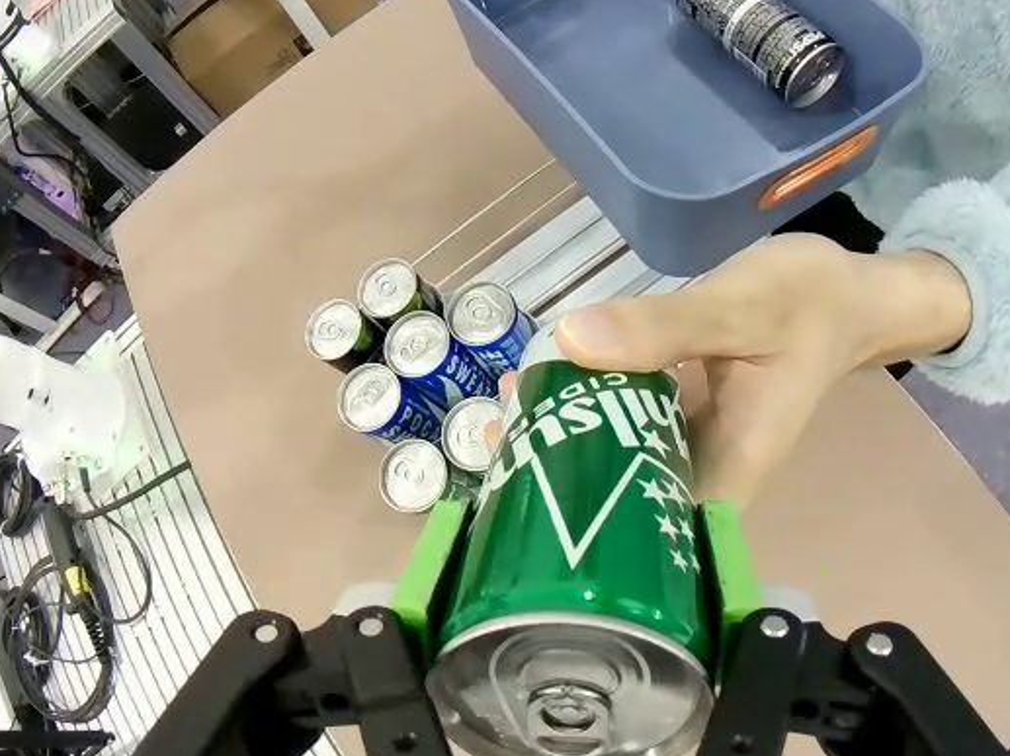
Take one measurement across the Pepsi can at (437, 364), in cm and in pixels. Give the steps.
Real span ~ 4.6 cm
Edges: (414, 385), (461, 344)
Span in the image = sqrt((461 - 414)**2 + (385 - 344)**2) = 62 px
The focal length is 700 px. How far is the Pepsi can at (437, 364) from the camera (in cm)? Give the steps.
Distance from the camera = focal length * real span / span in the image = 700 * 4.6 / 62 = 51.9 cm
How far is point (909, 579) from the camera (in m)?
0.512
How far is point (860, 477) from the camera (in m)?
0.549
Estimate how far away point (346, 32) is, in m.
0.851
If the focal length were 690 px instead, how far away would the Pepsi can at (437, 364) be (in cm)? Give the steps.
Distance from the camera = focal length * real span / span in the image = 690 * 4.6 / 62 = 51.2 cm
